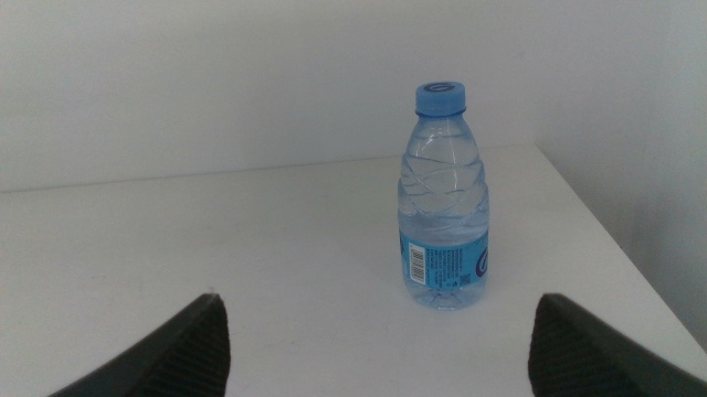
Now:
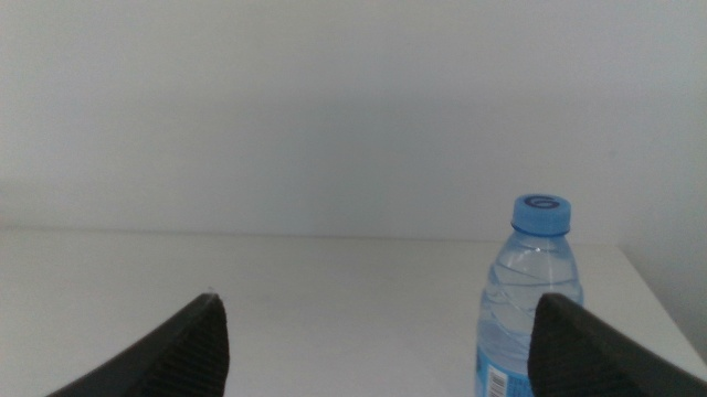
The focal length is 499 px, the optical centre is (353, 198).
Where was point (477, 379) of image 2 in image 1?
[402, 260]
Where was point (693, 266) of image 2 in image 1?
[602, 154]
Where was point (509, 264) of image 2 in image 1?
[418, 152]
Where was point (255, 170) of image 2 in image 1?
[180, 107]
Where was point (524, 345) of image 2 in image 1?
[437, 222]
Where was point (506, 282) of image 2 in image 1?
[417, 168]
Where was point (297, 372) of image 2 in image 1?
[241, 285]
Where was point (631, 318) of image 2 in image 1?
[544, 201]
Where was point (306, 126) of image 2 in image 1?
[225, 56]
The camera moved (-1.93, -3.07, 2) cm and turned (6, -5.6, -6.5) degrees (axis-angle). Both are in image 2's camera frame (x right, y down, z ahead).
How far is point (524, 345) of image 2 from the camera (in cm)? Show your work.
Same point in image 1: (437, 222)
Lens distortion: small
Corrected for the turn = (437, 222) rotated by (-6, 5.6, 6.5) degrees = (483, 288)
Disparity in y = 288 - 345 = -57 px
Pixels from centre = 288 - 198 = 90 px
Depth = (focal length * move down - pixels from centre * move ahead) / disparity = (499 * (-3.07) - 90 * 2) / (-57) = (-1531.93 - 180) / (-57) = -1711.93 / (-57) = 30.0 cm
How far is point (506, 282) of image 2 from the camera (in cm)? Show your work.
Same point in image 1: (417, 168)
Lens distortion: small
Corrected for the turn = (417, 168) rotated by (-6, 5.6, 6.5) degrees = (467, 231)
Disparity in y = 231 - 282 = -51 px
Pixels from centre = 231 - 198 = 33 px
Depth = (focal length * move down - pixels from centre * move ahead) / disparity = (499 * (-3.07) - 33 * 2) / (-51) = (-1531.93 - 66) / (-51) = -1597.93 / (-51) = 31.3 cm
